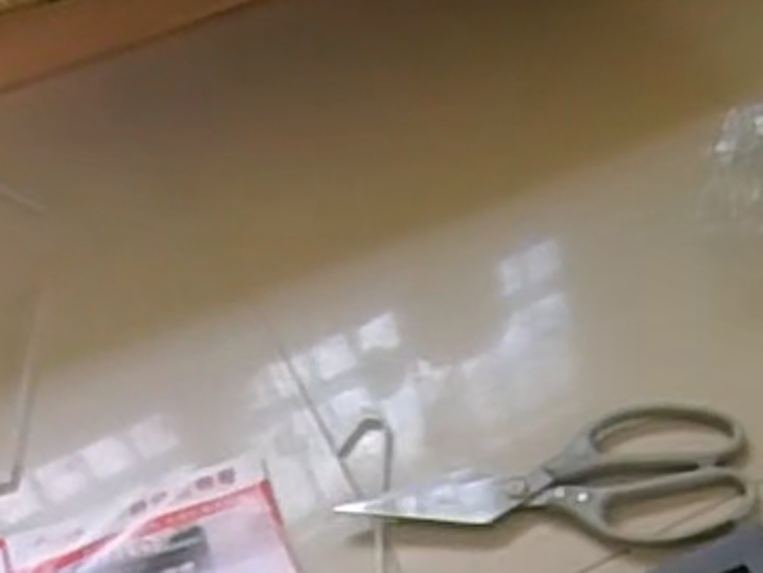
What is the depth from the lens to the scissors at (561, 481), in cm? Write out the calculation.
Edges: (335, 508), (756, 505)
Real size across the line of sight ≈ 21.9 cm
Size in pixels = √((756 - 335)² + (508 - 505)²) = 421 px
Focal length ≈ 1360 px
Distance = focal length · real size / size in pixels = 1360 · 21.9 / 421 = 70.7 cm
